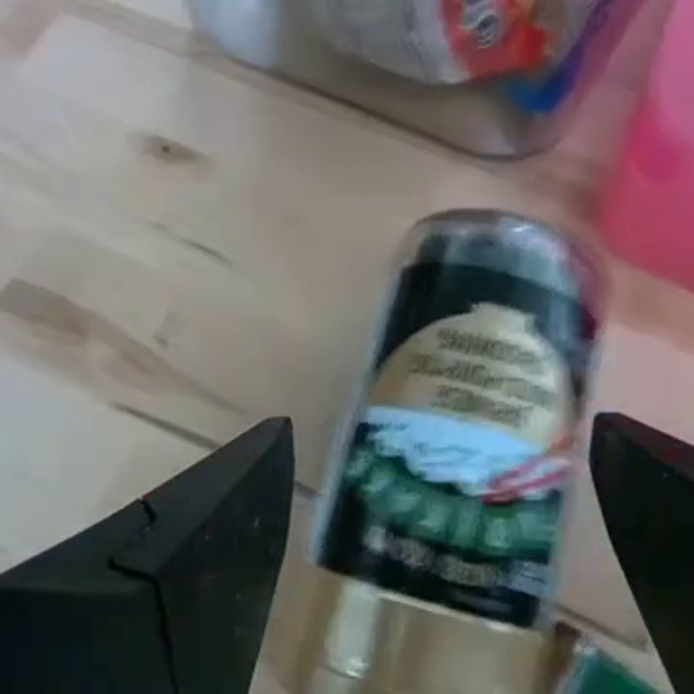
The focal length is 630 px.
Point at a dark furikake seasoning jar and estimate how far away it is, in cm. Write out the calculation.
Location: (442, 509)
Edge pixels: (426, 602), (504, 213)
Size in the image = √((504 - 426)² + (602 - 213)²) = 397 px
True size ≈ 8.9 cm
Depth = focal length × true size / size in the image = 630 × 8.9 / 397 = 14.1 cm
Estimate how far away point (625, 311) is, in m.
0.205
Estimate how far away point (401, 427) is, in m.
0.137
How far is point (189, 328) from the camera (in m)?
0.200
